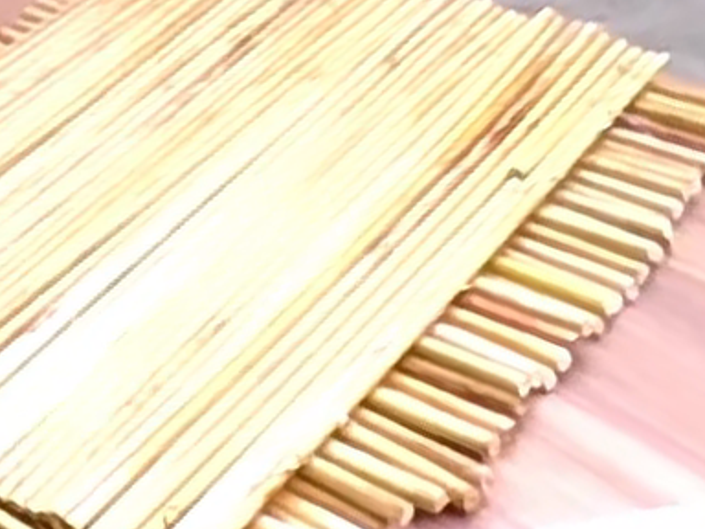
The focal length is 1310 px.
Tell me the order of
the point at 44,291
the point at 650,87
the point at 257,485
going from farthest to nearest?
the point at 650,87
the point at 44,291
the point at 257,485

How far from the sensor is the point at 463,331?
24.27 inches

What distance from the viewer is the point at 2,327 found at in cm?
61.6

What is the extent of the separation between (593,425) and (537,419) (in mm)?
24

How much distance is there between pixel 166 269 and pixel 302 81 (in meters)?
0.152

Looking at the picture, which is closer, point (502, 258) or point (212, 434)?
point (212, 434)

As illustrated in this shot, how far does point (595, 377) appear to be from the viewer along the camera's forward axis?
0.606m

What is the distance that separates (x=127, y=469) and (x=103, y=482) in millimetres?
12

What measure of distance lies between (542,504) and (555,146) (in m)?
0.215

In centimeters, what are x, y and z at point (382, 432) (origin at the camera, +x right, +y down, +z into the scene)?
(1.3, 7.3, 57.6)

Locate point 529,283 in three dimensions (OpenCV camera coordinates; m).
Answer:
(0.083, 0.009, 0.633)

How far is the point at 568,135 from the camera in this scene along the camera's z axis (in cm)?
70.0

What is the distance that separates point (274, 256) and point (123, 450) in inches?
5.49

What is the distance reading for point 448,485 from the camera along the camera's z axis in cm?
55.4

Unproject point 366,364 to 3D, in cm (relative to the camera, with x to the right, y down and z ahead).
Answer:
(0.6, 4.5, 59.2)

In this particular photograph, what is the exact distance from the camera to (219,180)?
0.695 meters

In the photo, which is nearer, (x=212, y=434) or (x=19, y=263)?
(x=212, y=434)

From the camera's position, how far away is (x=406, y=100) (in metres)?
0.730

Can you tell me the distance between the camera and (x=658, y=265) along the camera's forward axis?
2.151 feet

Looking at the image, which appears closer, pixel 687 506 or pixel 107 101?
pixel 687 506

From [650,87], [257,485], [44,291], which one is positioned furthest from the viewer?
[650,87]

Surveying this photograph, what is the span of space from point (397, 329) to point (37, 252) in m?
0.192

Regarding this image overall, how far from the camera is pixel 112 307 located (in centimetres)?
63.3
